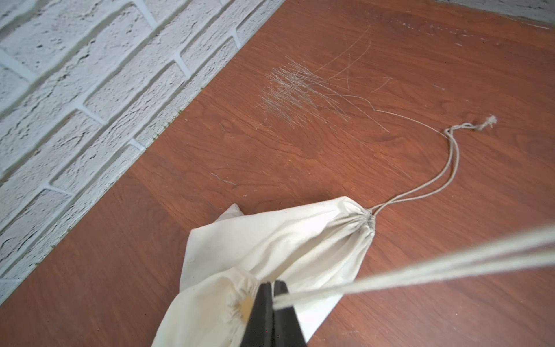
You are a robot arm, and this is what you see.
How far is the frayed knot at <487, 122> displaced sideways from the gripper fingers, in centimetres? 30.0 right
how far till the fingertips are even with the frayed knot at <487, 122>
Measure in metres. 0.213
